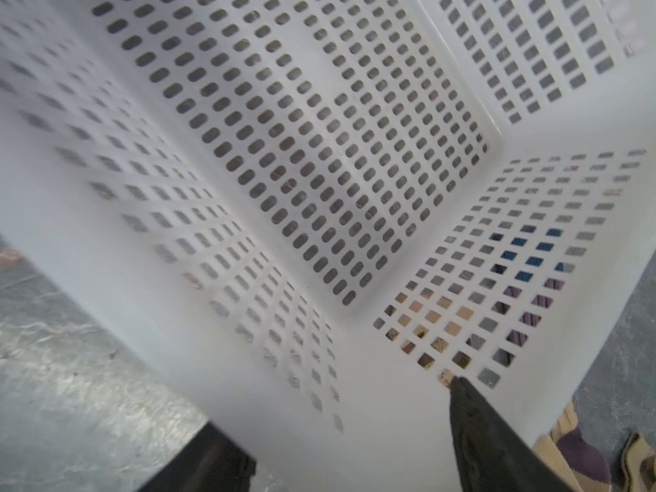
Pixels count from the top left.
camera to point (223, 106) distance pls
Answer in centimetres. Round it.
Depth: 17cm.
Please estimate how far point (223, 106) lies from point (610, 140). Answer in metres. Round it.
That's roughly 0.24m.
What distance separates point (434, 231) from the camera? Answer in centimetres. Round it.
Looks like 20cm.
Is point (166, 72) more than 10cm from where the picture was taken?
Yes.
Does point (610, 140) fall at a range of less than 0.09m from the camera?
No.
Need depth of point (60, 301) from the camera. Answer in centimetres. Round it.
Approximately 16cm.
